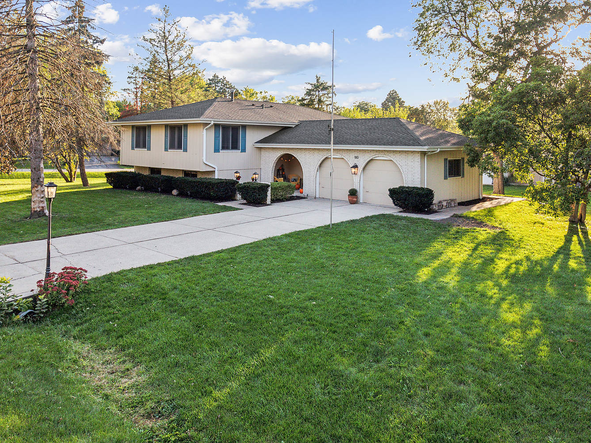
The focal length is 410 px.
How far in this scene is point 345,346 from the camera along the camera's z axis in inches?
209

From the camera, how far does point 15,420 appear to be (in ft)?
12.2

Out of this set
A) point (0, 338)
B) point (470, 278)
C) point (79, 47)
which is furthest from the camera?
point (79, 47)

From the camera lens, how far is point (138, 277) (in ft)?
25.4

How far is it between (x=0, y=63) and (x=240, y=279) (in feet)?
35.6

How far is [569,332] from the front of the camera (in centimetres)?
576

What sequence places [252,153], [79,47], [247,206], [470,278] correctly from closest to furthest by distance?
[470,278] < [79,47] < [247,206] < [252,153]

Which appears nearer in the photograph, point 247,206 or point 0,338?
point 0,338

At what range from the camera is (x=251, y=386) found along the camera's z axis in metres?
4.44

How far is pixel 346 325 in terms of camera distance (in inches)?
232

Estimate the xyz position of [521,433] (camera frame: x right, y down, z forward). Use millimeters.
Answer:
(2030, 1901, 3713)

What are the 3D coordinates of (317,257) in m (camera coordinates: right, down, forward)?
(0.49, 0.81, 9.32)

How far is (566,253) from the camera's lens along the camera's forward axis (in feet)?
33.4

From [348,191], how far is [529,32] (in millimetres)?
11451

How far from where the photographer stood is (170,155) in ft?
68.3

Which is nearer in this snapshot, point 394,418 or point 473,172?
point 394,418

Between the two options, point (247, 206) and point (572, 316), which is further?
point (247, 206)

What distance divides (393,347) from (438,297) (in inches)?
82.0

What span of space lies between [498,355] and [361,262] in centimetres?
404

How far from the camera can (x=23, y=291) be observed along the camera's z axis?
273 inches

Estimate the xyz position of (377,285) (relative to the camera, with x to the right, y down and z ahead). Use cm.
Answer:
(149, 116, 750)

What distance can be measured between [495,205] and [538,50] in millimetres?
8744

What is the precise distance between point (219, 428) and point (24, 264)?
6948 millimetres
